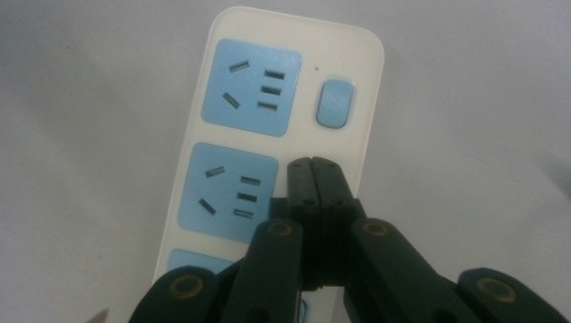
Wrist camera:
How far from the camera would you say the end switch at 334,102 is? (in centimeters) Approx. 10.5cm.
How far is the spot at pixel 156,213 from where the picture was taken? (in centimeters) Approx. 14.4cm.
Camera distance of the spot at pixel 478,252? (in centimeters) Approx. 13.7cm.
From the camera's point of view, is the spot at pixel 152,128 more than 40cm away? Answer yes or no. No.
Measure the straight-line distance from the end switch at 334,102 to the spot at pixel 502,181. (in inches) Approx. 3.8in.
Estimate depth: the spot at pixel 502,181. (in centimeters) Approx. 13.7cm.
